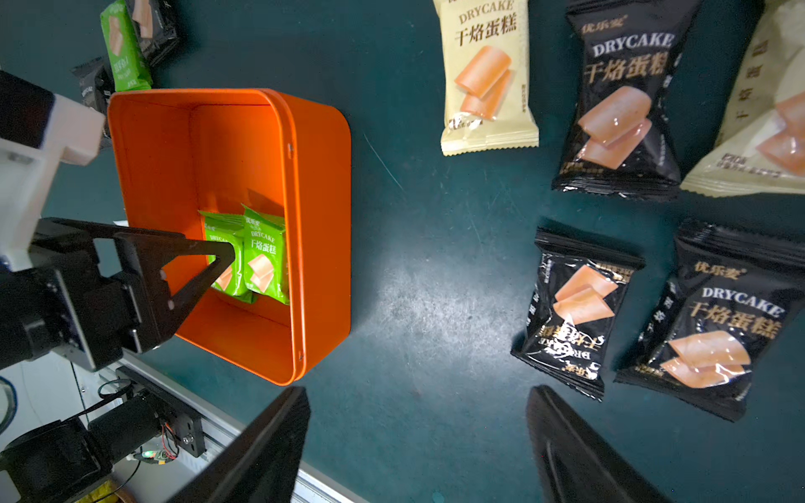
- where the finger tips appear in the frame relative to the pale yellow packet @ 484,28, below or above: Below
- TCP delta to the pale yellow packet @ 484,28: Right: 3 cm, up: 12 cm and forward: 12 cm
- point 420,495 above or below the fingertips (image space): Below
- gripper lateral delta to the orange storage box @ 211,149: Left: 20 cm
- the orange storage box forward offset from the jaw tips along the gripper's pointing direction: 22 cm
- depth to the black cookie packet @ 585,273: 15 cm
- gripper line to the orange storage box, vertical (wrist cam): Up: 5 cm
